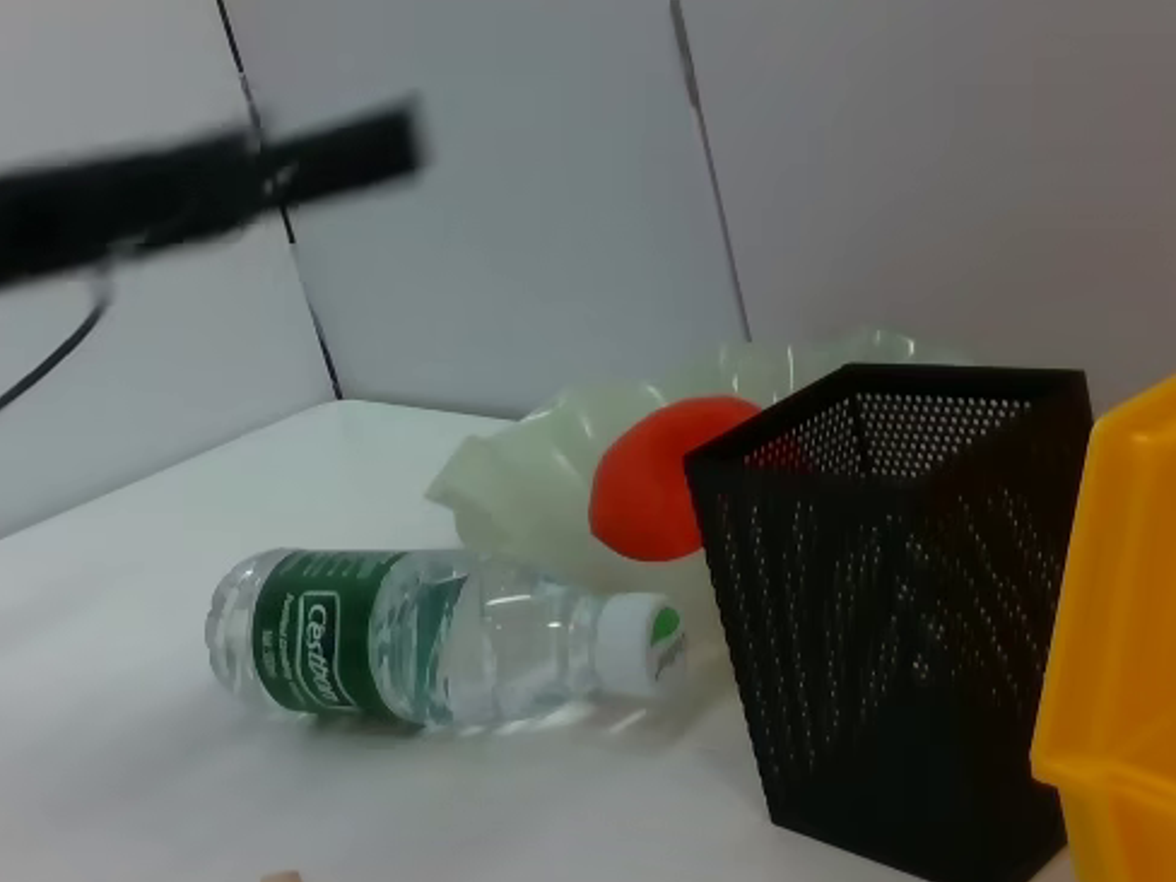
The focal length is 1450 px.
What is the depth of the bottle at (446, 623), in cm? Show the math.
Real span: about 5.7 cm
Endpoints: (445, 724), (448, 553)
Apparent span = sqrt((448 - 445)^2 + (724 - 553)^2) = 171 px
Distance = focal length * real span / apparent span = 1450 * 5.7 / 171 = 48.3 cm
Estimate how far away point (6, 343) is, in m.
0.90
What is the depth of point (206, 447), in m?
0.99
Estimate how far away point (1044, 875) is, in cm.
35.6
